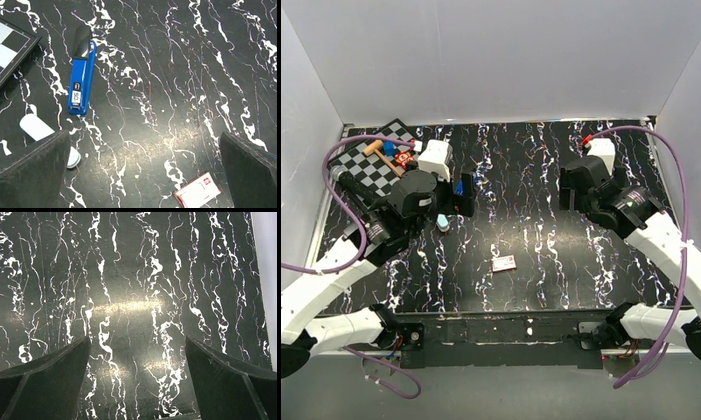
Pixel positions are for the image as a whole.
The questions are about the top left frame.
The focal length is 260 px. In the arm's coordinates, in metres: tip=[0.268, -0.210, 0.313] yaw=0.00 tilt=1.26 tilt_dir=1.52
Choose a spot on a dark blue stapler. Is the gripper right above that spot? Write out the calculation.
Dark blue stapler: pixel (80, 75)
Going straight down, the gripper lands at: (118, 183)
Error right in the image ≈ -0.073 m
Error up in the image ≈ 0.167 m
Image right, in the arm's axes = (cos(yaw), sin(yaw)) = (cos(0.00), sin(0.00)) = (1.000, 0.000)
Image up, in the arm's axes = (-sin(yaw), cos(yaw)) = (0.000, 1.000)
Move = error right × image right + error up × image up = -0.073 × (1.000, 0.000) + 0.167 × (0.000, 1.000) = (-0.073, 0.167) m
New position = tip + move = (0.268, -0.210) + (-0.073, 0.167) = (0.195, -0.043) m
Length of the move = √((-0.073)² + 0.167²) = 0.182 m
Lined up (within 0.02 m)? 0.182 ≥ 0.02, so no
